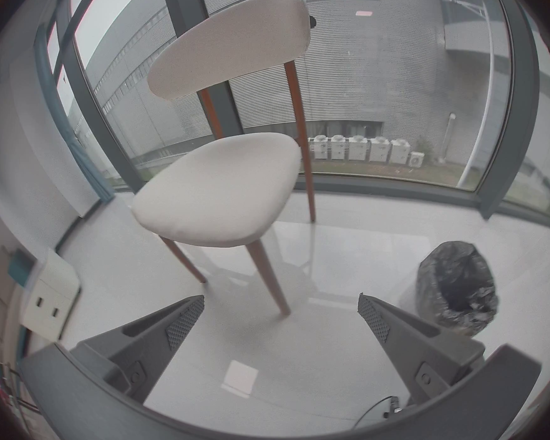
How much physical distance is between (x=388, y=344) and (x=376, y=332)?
1.2cm

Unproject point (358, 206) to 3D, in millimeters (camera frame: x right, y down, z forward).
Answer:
(405, -66, 740)

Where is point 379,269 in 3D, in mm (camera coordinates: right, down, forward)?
(383, 183, 523)

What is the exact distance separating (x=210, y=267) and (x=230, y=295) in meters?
0.17

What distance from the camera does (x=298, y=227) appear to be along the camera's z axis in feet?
2.39

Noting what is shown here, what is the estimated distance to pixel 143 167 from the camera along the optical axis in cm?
132.6

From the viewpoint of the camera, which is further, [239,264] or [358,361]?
[239,264]

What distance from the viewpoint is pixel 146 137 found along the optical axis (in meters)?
1.03

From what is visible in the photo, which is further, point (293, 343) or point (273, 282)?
point (293, 343)

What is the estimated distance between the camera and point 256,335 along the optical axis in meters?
0.46

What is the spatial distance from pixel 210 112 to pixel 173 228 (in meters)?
0.47

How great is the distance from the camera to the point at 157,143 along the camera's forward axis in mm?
1054

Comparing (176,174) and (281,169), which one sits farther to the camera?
(176,174)

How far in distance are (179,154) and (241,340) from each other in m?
1.26

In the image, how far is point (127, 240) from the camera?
0.93 metres

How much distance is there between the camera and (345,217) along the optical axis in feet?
2.34

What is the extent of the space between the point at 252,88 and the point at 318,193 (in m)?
0.62

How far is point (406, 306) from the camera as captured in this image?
413 millimetres

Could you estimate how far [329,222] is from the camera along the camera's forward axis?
0.71 meters

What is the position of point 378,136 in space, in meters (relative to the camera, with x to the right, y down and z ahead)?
(0.475, -0.384, 0.625)

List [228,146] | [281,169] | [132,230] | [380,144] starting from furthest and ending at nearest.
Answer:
[132,230]
[380,144]
[228,146]
[281,169]

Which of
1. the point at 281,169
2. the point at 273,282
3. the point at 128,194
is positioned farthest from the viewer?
the point at 128,194

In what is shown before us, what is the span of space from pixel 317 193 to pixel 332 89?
19.92 inches
